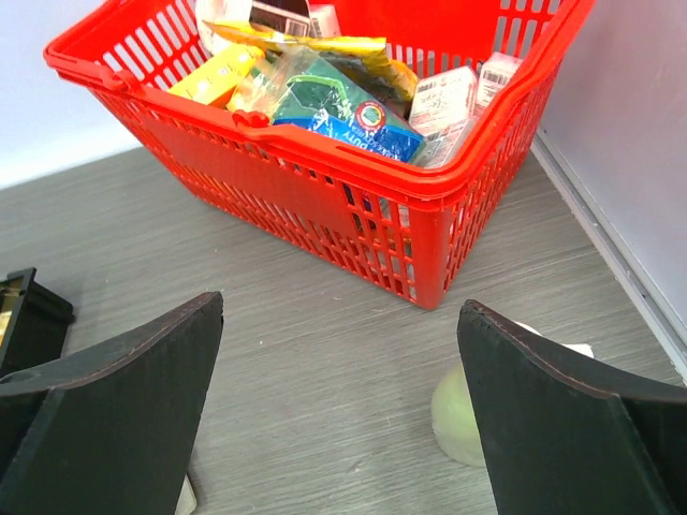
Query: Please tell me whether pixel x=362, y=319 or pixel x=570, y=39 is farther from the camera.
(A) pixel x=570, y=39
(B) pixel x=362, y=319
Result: (B) pixel x=362, y=319
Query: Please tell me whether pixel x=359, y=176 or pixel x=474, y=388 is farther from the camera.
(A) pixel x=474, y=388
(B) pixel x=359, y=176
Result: (B) pixel x=359, y=176
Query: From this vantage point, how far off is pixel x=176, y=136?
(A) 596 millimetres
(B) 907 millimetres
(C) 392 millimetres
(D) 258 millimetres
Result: (C) 392 millimetres
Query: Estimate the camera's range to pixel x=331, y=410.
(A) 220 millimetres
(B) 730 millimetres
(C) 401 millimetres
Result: (C) 401 millimetres
